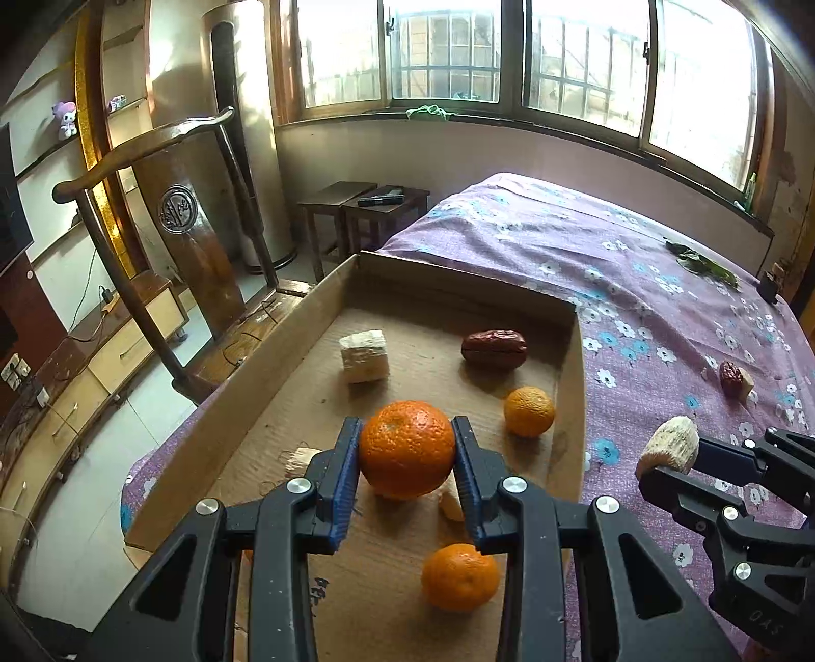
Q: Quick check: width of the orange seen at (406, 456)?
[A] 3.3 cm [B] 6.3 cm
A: [A] 3.3 cm
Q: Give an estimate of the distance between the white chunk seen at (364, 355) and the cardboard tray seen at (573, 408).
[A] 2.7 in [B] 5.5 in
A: [B] 5.5 in
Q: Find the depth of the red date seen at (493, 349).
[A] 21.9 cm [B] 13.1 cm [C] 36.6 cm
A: [A] 21.9 cm
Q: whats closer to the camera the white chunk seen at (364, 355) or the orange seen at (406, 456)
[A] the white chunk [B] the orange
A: [B] the orange
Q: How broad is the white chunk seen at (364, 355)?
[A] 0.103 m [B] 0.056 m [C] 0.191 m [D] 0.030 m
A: [D] 0.030 m
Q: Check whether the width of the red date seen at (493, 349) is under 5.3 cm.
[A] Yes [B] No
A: [A] Yes
